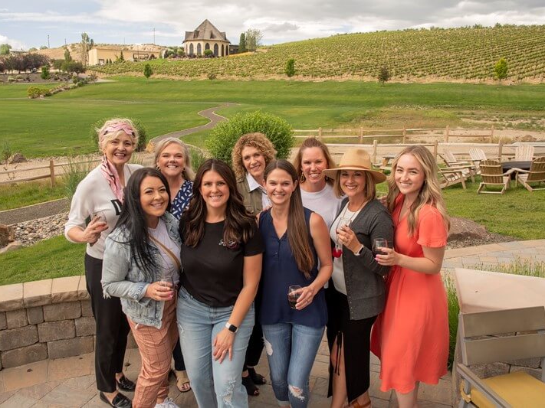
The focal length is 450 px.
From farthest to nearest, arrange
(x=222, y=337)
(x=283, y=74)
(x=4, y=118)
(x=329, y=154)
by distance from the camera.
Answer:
1. (x=283, y=74)
2. (x=4, y=118)
3. (x=329, y=154)
4. (x=222, y=337)

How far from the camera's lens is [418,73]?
188ft

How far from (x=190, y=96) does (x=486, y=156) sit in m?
39.4

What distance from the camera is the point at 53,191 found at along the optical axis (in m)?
14.8

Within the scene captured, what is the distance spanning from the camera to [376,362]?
4.04 m

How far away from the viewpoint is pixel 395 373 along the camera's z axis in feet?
9.90

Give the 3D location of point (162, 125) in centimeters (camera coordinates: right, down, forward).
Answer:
(-734, -524, 2972)

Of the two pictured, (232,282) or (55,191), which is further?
(55,191)

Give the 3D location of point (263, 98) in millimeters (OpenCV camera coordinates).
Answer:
(-960, -10984, 46241)

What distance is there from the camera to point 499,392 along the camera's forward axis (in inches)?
106

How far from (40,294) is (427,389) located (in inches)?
128

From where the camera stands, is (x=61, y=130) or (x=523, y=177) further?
(x=61, y=130)

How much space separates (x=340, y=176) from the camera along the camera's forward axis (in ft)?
10.3

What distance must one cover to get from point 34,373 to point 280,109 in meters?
34.1

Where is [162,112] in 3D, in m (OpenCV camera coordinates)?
(-9.19, -7.71, 37.18)

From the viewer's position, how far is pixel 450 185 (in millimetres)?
13479

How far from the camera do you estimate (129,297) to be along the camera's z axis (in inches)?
112

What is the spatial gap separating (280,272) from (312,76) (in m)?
59.2

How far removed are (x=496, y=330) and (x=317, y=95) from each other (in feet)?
150

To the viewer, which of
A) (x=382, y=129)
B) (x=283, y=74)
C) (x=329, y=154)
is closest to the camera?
(x=329, y=154)

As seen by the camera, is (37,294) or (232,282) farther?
(37,294)

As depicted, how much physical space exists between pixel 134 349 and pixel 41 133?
27.2m

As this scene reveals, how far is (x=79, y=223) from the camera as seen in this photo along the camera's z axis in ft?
10.5
